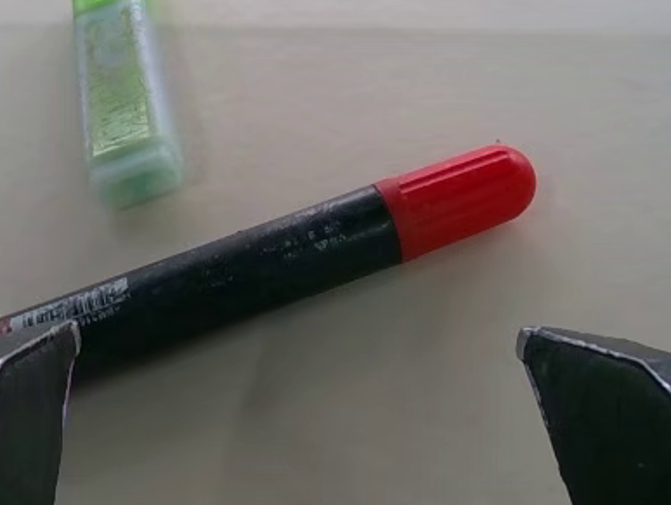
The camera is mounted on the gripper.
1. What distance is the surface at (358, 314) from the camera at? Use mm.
142 mm
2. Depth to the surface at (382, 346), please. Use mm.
137 mm
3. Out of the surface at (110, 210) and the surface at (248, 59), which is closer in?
the surface at (110, 210)
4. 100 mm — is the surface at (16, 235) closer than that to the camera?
no
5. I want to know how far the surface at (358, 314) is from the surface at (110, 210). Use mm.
70 mm
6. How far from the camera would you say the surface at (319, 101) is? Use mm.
181 mm
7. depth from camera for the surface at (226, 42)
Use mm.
202 mm
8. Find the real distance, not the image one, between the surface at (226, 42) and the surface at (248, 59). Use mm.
13 mm
